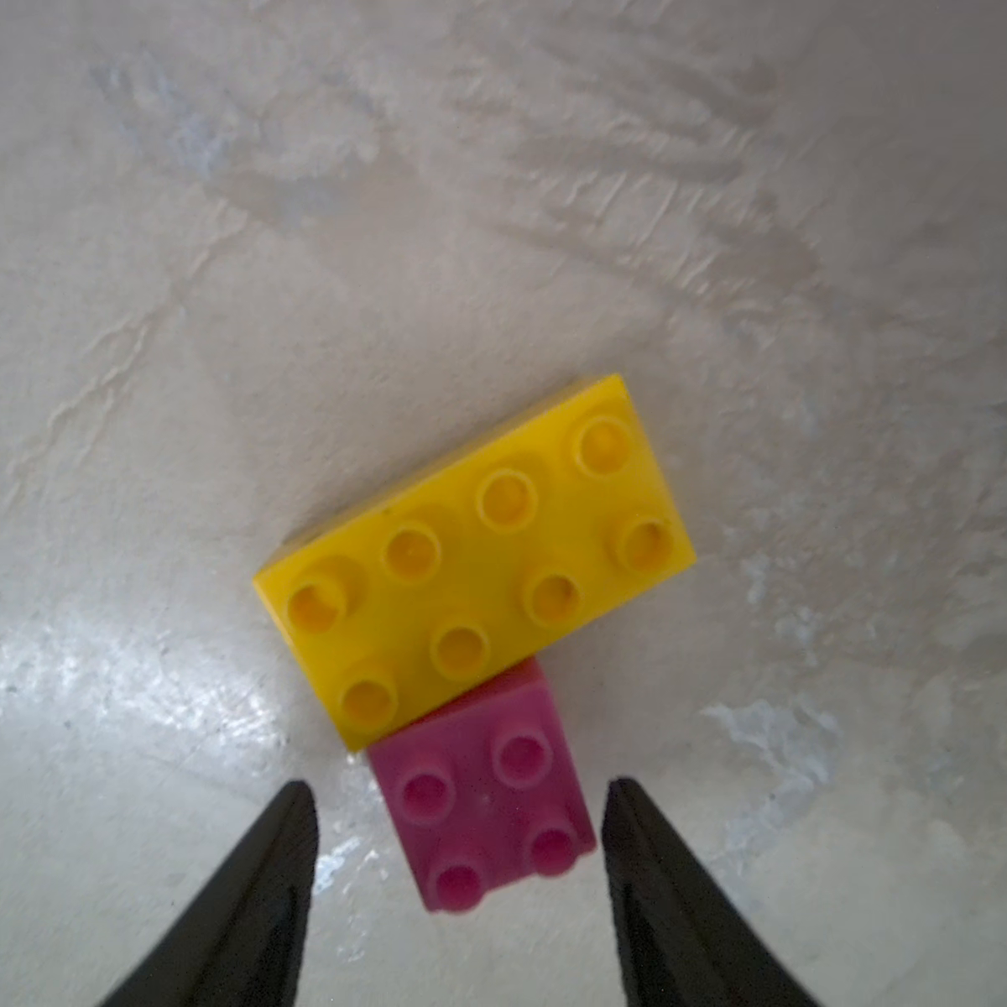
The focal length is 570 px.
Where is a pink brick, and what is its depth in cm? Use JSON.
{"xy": [485, 810], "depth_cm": 9.6}
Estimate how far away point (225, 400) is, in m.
0.101
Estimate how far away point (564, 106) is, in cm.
9.8
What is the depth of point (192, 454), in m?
0.102
